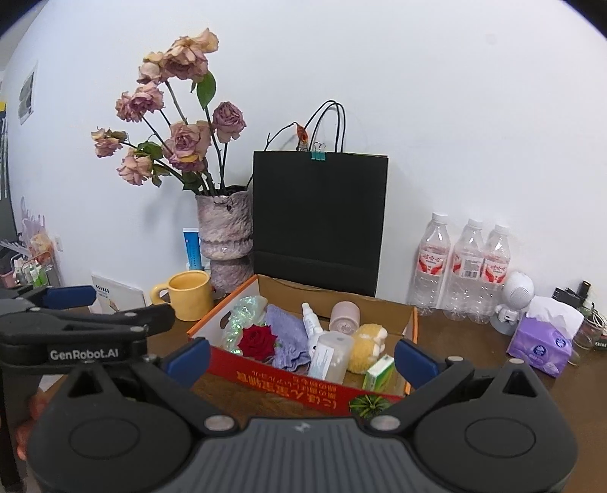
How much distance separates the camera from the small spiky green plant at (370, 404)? 32.7 cm
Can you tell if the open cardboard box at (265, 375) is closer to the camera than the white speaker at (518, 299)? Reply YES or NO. YES
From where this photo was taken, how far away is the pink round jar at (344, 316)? 49.8 cm
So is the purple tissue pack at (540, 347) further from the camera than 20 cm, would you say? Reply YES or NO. YES
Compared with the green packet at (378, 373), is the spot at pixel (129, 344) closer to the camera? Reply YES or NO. YES
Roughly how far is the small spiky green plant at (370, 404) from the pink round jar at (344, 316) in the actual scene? 19.3 cm
